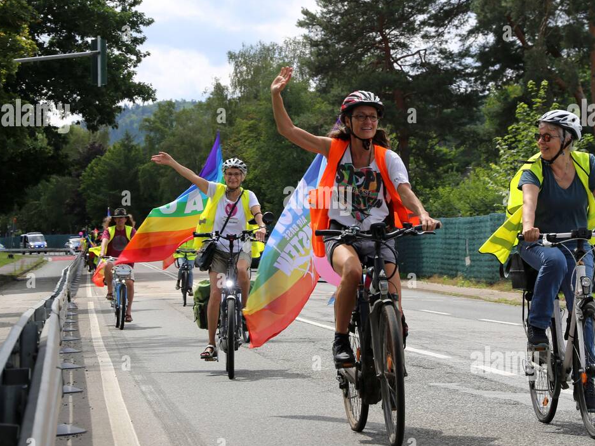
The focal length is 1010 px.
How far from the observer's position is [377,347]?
5816 millimetres

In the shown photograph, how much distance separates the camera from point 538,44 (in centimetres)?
3537

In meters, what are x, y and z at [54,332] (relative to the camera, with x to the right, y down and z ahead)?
(-1.38, 0.62, 5.75)

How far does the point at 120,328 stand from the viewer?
619 inches

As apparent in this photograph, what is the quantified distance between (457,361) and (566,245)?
4.44 meters

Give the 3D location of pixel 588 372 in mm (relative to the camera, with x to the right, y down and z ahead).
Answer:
(1699, 875, 5850)

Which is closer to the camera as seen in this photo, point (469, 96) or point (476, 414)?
point (476, 414)

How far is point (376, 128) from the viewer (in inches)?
255

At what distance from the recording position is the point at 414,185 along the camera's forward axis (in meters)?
50.6

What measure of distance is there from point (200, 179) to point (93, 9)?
101ft

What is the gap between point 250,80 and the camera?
79.3 metres

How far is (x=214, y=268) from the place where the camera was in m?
9.92

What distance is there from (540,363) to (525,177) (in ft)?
3.91

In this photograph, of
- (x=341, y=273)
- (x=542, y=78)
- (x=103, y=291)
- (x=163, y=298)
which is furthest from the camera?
(x=542, y=78)

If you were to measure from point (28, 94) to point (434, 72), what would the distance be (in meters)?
16.5

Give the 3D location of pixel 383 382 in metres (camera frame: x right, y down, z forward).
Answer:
(0.49, 0.91, 5.74)

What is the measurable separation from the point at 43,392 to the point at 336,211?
9.06 ft

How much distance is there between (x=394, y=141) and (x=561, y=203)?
45.7 m

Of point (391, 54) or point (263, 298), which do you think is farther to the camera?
point (391, 54)

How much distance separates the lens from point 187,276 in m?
21.8

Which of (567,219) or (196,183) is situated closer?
(567,219)

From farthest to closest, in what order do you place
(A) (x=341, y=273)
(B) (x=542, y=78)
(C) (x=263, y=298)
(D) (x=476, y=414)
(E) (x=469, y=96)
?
(E) (x=469, y=96) > (B) (x=542, y=78) > (C) (x=263, y=298) > (D) (x=476, y=414) > (A) (x=341, y=273)

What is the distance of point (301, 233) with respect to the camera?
360 inches
